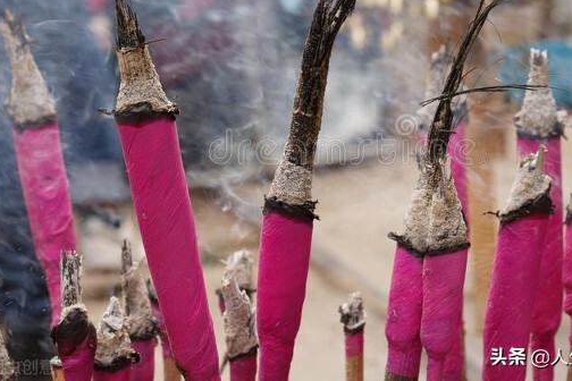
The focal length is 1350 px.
Quick check: the burning incense stick at <39, 160> wider than 2 inches?
No
